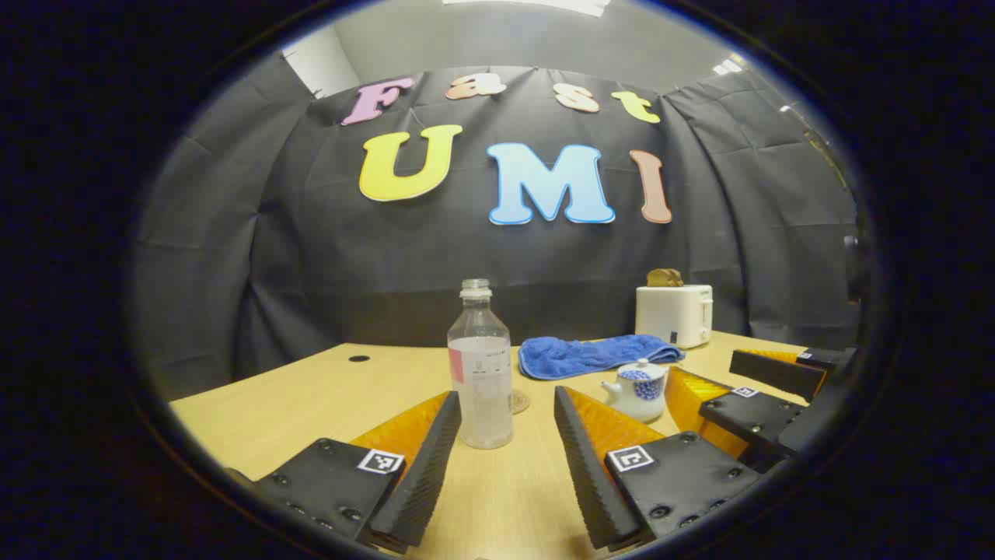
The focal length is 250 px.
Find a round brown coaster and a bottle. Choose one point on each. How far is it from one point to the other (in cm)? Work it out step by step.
Round brown coaster: at (519, 399), depth ≈ 35.0 cm
Bottle: at (478, 337), depth ≈ 21.4 cm
Offset in the image plane ≈ 15.9 cm
Depth offset = 35.0 - 21.4 = 13.6 cm
Straight-line distance = sqrt(offset in the image plane^2 + depth offset^2) = sqrt(15.9^2 + 13.6^2) = 20.9 cm
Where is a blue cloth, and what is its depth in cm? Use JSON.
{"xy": [554, 358], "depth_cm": 47.6}
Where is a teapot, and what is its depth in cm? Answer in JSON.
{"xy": [637, 399], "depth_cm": 22.3}
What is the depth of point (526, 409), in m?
0.32
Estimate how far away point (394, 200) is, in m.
0.71
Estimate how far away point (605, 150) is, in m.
0.74
